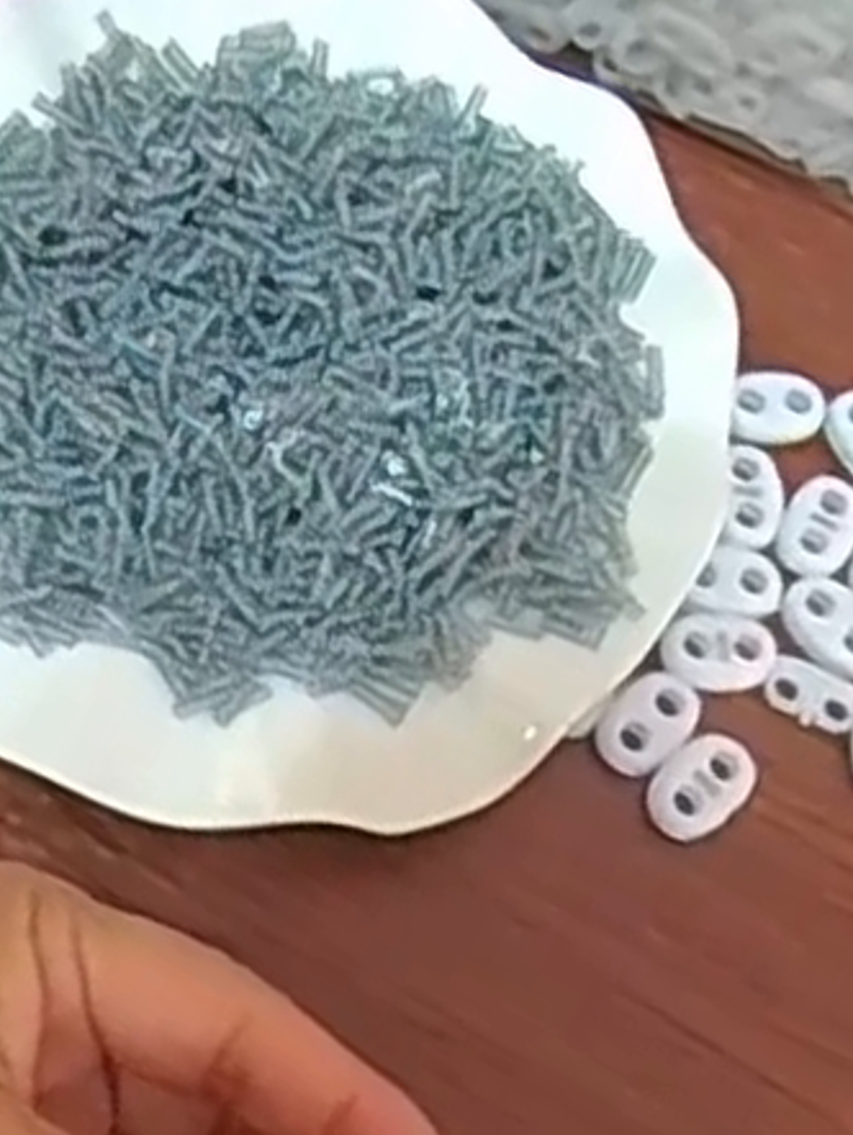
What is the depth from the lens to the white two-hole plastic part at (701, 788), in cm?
33.4
